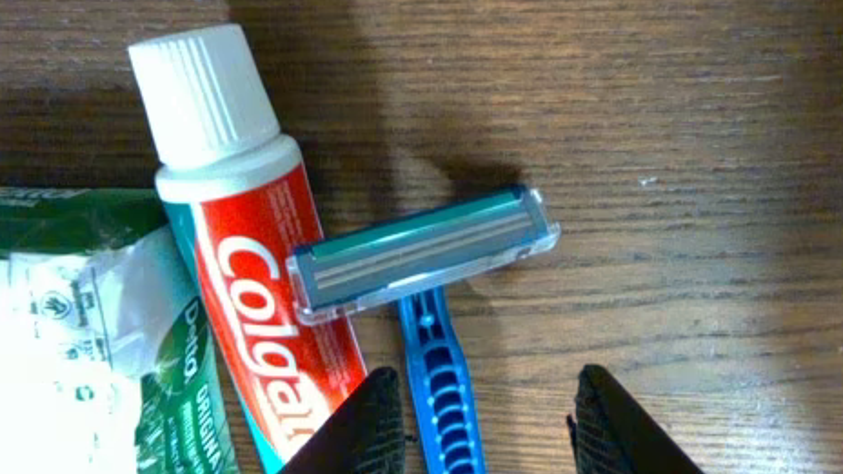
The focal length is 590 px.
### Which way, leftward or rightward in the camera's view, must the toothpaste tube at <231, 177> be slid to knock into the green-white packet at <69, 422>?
leftward

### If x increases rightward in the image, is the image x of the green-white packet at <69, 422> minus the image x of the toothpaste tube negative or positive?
negative

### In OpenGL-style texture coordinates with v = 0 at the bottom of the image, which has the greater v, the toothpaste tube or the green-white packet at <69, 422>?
the toothpaste tube

